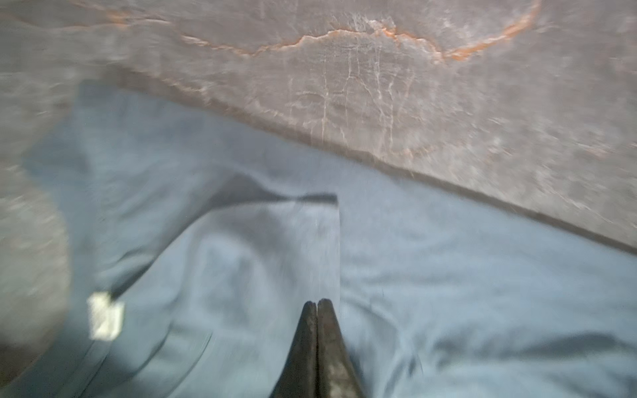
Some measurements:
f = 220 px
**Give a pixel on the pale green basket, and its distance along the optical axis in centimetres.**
I don't see the pale green basket anywhere in the frame.

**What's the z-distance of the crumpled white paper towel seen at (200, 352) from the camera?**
This image doesn't seem to have a crumpled white paper towel in it.

**How far does the shirt seen at (241, 262) lie from the point of view of this shot?**
approximately 15.0cm

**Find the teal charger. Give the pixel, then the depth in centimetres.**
No teal charger in view, so I can't say.

